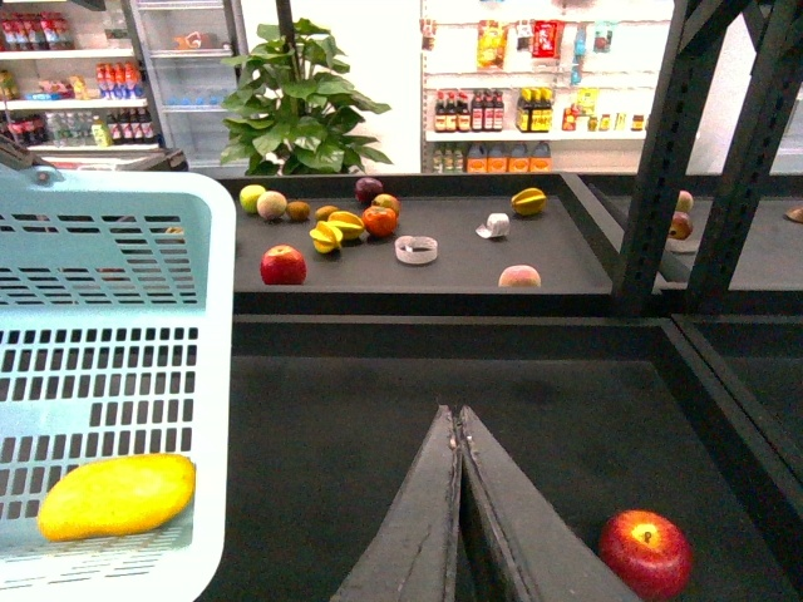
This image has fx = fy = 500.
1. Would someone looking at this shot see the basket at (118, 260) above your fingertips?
Yes
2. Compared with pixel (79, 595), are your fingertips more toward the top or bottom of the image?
Top
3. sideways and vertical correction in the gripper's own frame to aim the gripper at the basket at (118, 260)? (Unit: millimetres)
Left 249 mm, down 106 mm
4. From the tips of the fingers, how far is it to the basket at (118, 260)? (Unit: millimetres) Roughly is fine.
Around 408 mm
